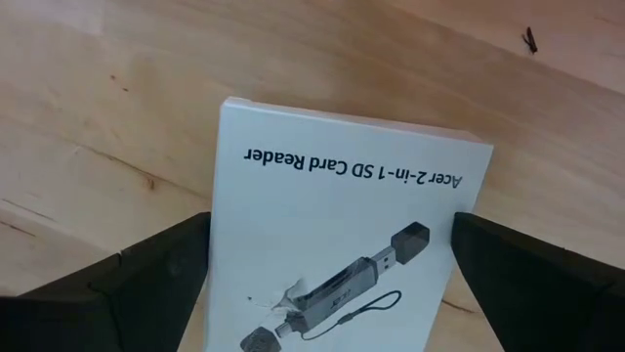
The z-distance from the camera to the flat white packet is 4.2in.
